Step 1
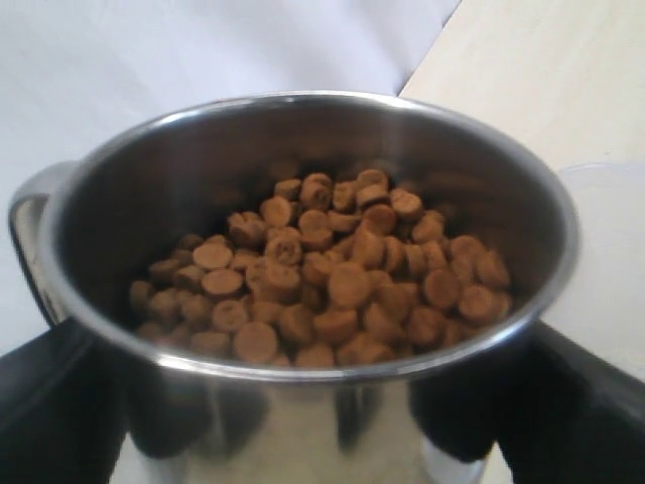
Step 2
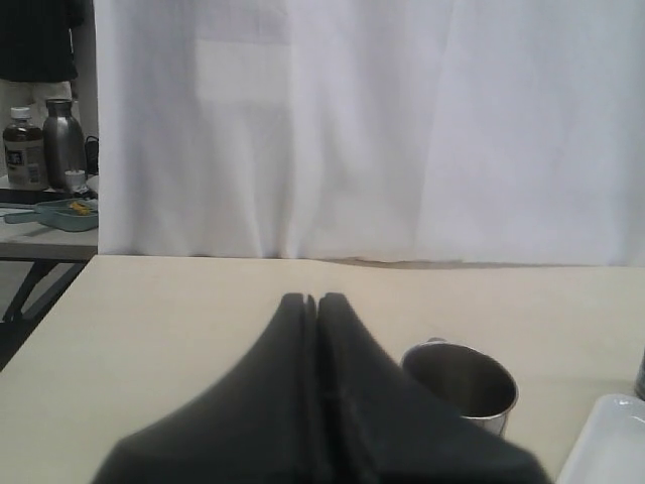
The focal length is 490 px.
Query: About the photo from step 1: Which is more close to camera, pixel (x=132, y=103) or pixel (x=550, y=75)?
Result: pixel (x=132, y=103)
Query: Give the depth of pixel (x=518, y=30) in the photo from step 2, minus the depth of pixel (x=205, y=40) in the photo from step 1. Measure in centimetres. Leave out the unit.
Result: 25.7
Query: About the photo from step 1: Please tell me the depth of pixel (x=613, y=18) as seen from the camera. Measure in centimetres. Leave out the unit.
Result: 46.3
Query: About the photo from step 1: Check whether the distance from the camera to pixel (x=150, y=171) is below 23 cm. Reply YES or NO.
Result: YES.
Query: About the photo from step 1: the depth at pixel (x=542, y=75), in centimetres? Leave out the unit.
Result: 46.7
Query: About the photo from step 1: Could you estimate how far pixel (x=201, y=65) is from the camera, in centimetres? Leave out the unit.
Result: 36.5
